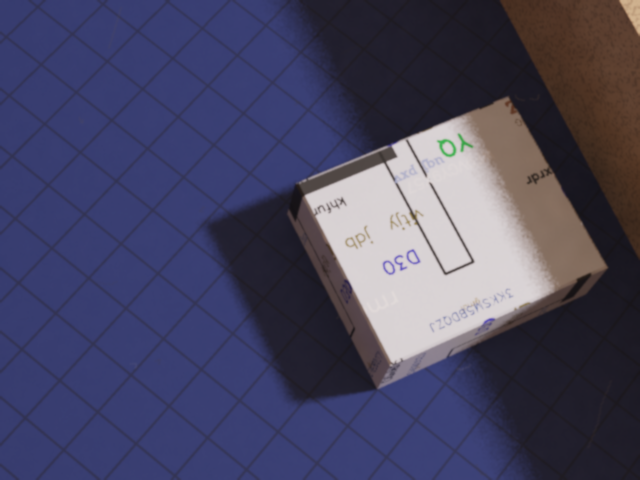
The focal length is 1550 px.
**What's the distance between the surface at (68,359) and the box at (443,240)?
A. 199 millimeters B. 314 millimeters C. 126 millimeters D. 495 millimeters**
C

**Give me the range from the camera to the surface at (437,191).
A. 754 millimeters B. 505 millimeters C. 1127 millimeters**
B

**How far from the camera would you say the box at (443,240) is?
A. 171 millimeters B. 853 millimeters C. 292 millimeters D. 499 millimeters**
D

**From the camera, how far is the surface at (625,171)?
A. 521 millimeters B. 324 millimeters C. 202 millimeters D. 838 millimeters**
A

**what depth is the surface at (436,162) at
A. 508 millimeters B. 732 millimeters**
A

